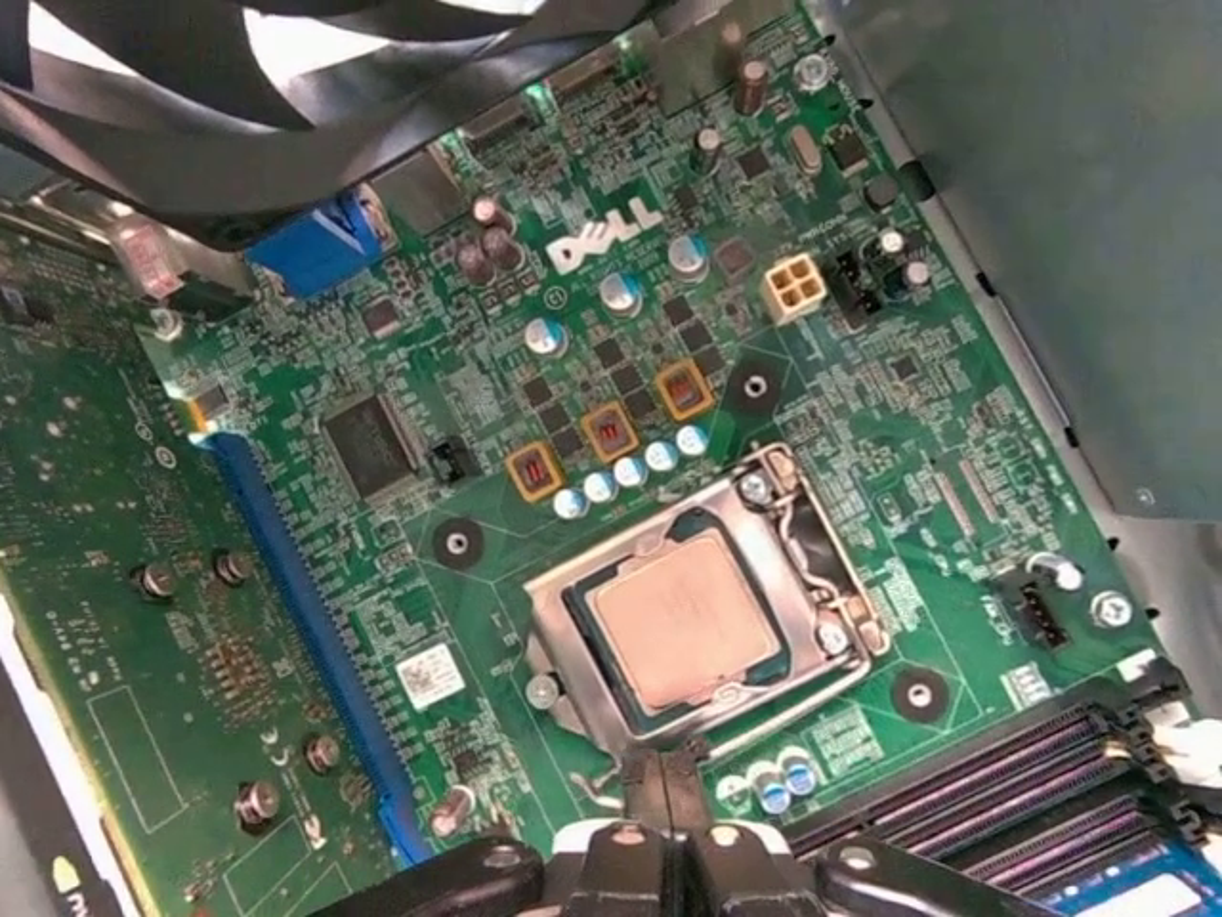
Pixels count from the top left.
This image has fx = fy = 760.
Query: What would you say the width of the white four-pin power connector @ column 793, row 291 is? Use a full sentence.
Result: A gripper closing on the white four-pin power connector @ column 793, row 291 needs an opening of about 0.012 m.
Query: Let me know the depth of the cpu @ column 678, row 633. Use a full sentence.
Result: Looking through the camera, the cpu @ column 678, row 633 is about 0.160 m away.
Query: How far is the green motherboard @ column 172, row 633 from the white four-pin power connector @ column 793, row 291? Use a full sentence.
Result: The straight-line distance between the green motherboard @ column 172, row 633 and the white four-pin power connector @ column 793, row 291 is 0.132 m.
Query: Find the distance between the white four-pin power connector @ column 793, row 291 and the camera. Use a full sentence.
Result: The z-distance from the camera to the white four-pin power connector @ column 793, row 291 is 0.155 m.
